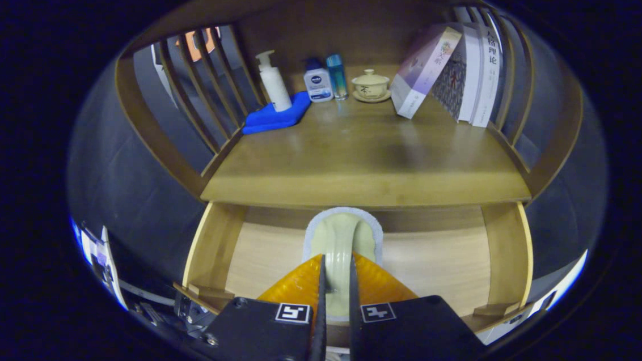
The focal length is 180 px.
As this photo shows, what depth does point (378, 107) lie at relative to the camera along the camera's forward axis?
0.343 m

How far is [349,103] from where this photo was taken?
379 millimetres

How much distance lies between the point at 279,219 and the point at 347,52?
1.466ft

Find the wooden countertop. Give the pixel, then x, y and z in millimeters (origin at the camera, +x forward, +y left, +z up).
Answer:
(366,152), at (252, -64, 46)

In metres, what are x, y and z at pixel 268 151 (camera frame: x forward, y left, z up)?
(0.314, 0.094, 0.060)

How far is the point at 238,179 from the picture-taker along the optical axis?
0.911 ft

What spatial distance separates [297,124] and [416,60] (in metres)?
0.282

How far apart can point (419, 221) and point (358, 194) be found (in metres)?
0.158

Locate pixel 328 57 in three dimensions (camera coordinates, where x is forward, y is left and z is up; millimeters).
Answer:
(308, -7, 307)

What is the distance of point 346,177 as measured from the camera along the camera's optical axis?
22.8cm

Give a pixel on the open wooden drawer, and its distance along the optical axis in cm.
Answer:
(423, 259), 23.0 cm

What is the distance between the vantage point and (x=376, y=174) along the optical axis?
0.724 feet

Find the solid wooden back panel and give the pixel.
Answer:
[332,27]

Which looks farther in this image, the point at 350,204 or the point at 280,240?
the point at 280,240

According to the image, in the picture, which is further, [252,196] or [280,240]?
[280,240]

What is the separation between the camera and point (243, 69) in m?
0.361

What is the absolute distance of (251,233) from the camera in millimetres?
339

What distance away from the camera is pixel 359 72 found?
0.357m

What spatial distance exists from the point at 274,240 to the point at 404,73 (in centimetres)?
46.0

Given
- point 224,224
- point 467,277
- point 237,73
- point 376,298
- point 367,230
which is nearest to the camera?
point 376,298
